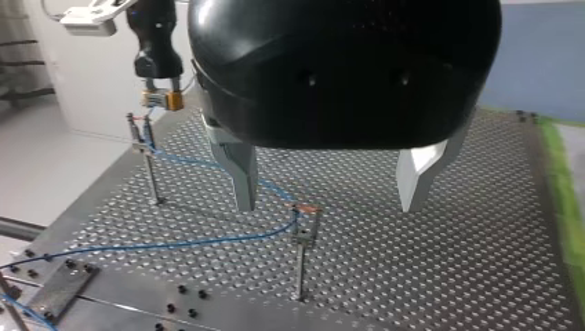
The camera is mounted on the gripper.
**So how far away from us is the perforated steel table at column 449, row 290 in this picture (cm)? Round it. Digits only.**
59

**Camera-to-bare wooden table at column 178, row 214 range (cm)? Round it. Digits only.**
No bare wooden table in view.

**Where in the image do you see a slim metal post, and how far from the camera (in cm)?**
column 301, row 255, 52 centimetres

